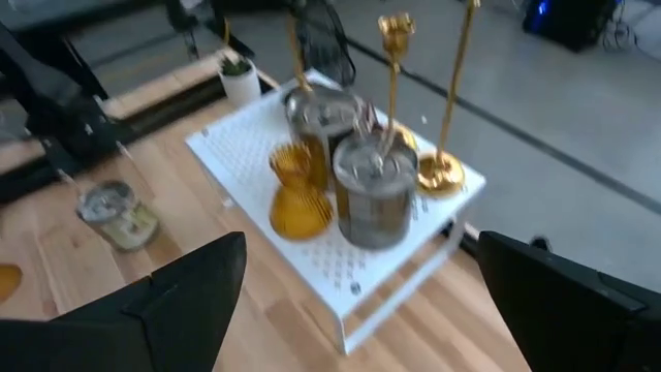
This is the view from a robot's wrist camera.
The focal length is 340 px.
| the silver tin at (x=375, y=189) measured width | 7 cm |
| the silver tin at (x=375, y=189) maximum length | 11 cm |
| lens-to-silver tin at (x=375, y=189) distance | 28 cm |
